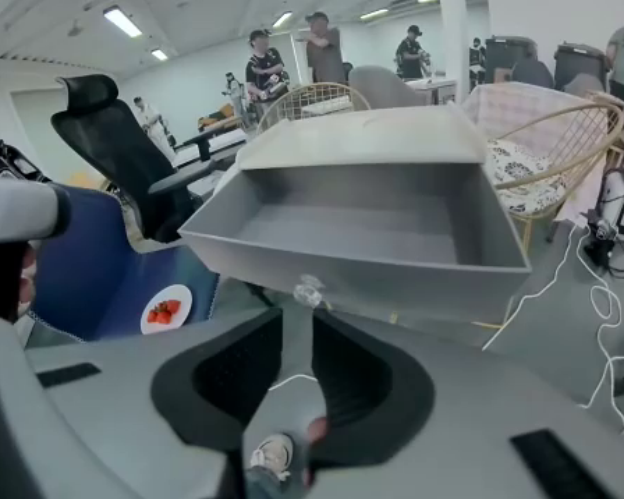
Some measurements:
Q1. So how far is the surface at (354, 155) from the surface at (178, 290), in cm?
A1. About 54.0 cm, straight-line.

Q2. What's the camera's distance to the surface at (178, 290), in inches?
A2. 19.5 in from the camera.

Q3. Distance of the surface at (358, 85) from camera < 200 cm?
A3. yep

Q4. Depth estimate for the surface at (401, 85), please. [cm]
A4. Looks like 74.7 cm.

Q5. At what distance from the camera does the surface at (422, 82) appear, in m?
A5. The surface at (422, 82) sits about 1.893 m away.

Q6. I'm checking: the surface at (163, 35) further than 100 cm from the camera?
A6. yep

